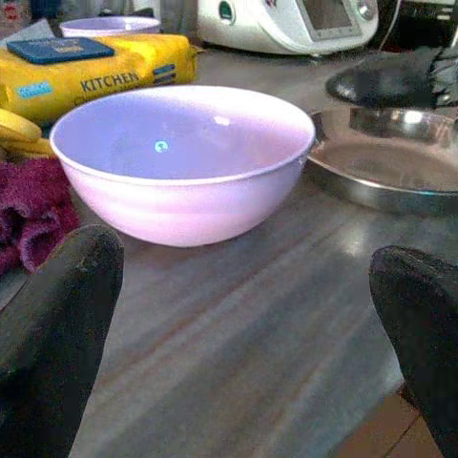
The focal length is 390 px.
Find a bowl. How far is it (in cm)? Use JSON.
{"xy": [182, 157], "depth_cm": 25.8}
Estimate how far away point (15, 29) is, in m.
0.463
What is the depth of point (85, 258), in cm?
7.8
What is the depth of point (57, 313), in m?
0.064
